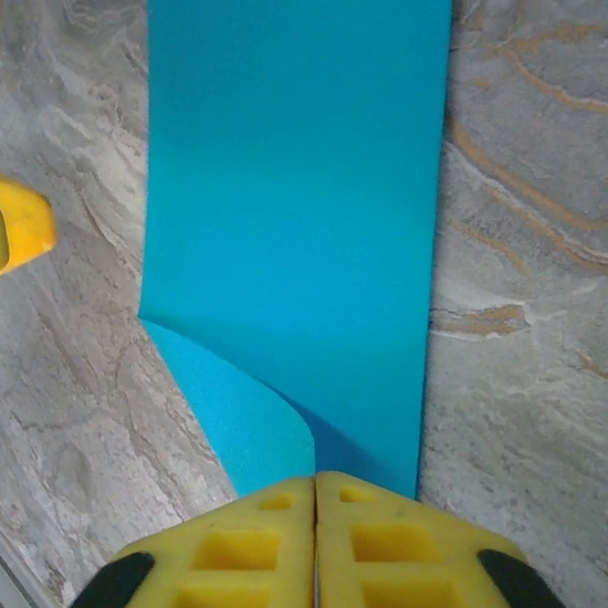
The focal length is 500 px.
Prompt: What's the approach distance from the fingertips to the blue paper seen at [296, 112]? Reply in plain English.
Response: Depth-wise, along the approach, the blue paper seen at [296, 112] lies in front of the fingers by 0.061m.

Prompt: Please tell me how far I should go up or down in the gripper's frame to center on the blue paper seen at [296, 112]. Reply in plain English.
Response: The up/down offset of the blue paper seen at [296, 112] from the tool axis, in the gripper's own frame, is 0.063m up.

